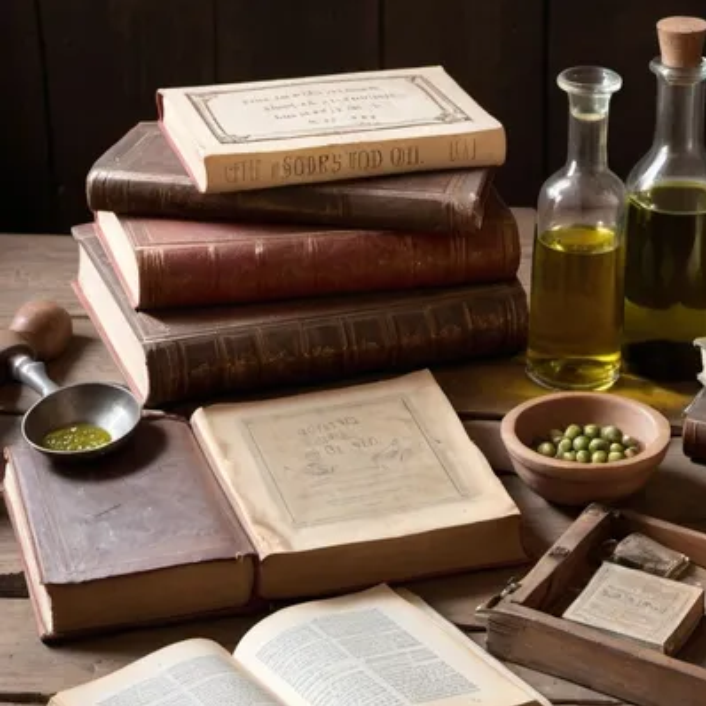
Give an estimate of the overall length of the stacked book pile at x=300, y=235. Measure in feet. 0.9 ft
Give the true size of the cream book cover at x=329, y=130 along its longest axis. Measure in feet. 0.7 ft
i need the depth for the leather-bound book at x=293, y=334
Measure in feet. 5.5 ft
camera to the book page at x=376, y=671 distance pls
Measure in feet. 4.6 ft
